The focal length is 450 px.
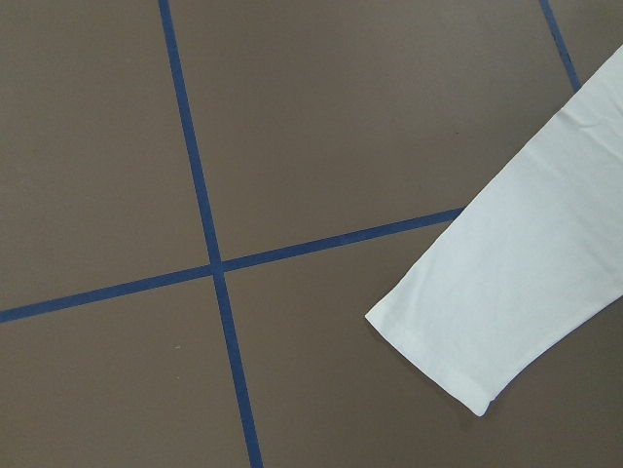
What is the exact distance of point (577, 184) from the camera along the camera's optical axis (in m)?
0.448

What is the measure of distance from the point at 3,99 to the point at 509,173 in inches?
19.39

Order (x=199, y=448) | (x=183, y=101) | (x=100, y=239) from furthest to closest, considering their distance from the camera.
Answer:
(x=183, y=101), (x=100, y=239), (x=199, y=448)

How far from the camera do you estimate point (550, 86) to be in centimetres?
47.1

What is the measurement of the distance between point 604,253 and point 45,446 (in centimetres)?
52.7

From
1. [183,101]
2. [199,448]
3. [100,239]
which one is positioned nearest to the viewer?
[199,448]

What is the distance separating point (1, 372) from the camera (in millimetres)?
378

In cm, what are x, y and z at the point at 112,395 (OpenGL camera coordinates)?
(-16.8, -13.3, -38.0)

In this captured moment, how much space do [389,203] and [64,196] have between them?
30.1cm

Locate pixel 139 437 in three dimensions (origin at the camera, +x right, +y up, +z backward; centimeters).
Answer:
(-14.3, -16.6, -37.5)

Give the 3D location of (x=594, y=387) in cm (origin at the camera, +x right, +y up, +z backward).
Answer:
(25.6, -13.7, -40.9)

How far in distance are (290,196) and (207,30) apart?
7.57 inches

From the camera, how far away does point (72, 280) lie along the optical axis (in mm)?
398

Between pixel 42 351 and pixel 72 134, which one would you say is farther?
pixel 72 134

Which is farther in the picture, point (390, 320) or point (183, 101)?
point (183, 101)

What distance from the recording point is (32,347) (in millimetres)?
384

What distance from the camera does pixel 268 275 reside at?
411 millimetres

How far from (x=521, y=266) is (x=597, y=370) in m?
0.114

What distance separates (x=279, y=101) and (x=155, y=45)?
137 mm

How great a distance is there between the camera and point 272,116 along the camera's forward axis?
1.452 feet

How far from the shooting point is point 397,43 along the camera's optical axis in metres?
0.469

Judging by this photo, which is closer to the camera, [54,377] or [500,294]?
[54,377]

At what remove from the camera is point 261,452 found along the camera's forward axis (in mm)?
379
